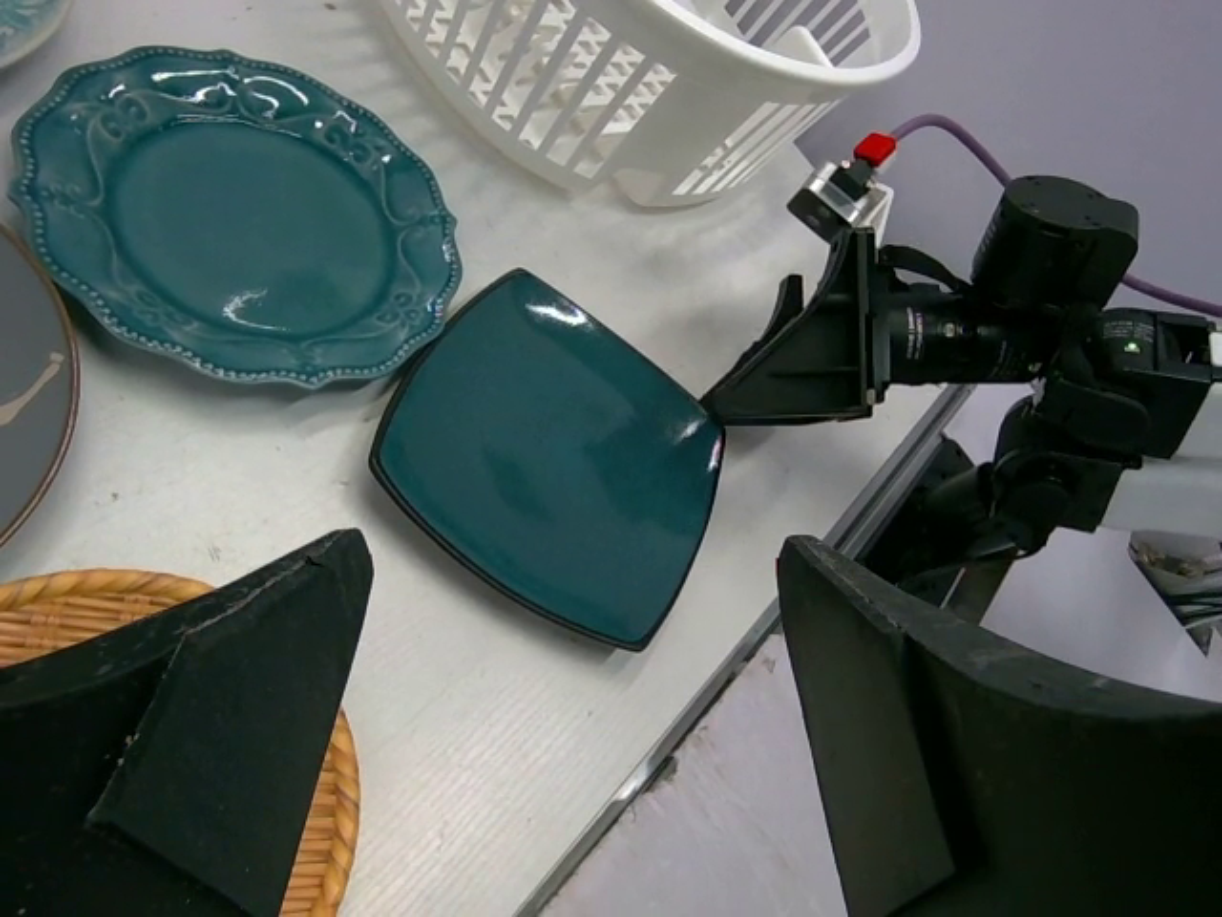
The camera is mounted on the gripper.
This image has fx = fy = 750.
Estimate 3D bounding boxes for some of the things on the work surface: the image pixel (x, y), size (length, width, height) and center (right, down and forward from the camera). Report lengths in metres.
1. teal scalloped plate: [226, 214]; [0.195, 0.190, 0.022]; [-0.179, -0.120, 0.379] m

